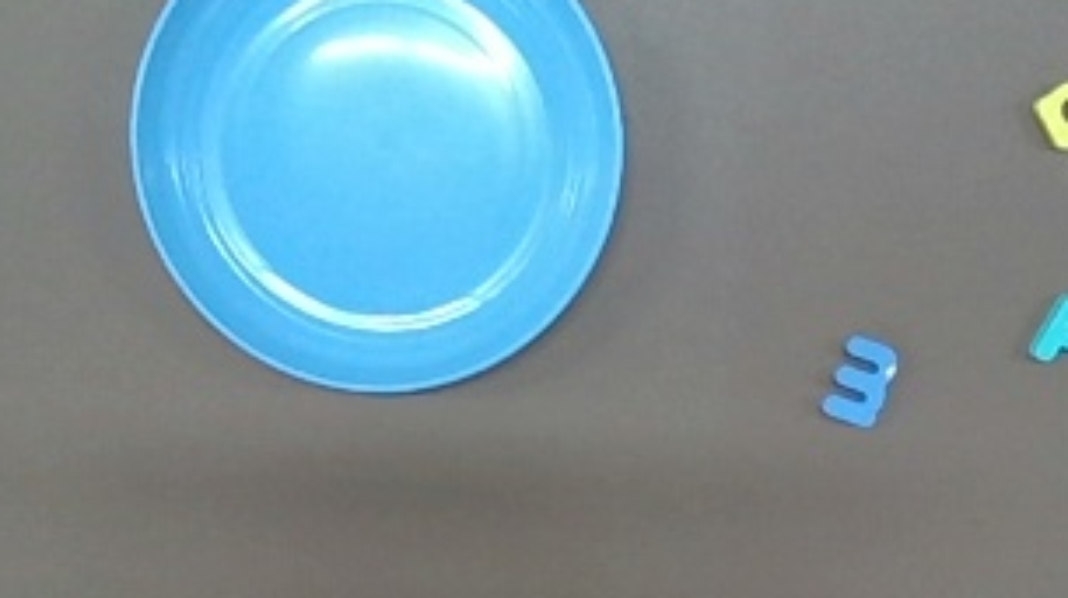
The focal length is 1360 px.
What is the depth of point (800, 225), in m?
0.577
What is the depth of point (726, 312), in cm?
58.6
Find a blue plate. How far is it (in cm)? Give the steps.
Position in the image: (376, 106)
Edges: (134, 141), (621, 141)
Size in pixels = 621 - 134 = 487 px
Real size ≈ 19.7 cm
Depth = focal length · real size / size in pixels = 1360 · 19.7 / 487 = 55.0 cm
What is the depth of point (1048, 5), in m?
0.557
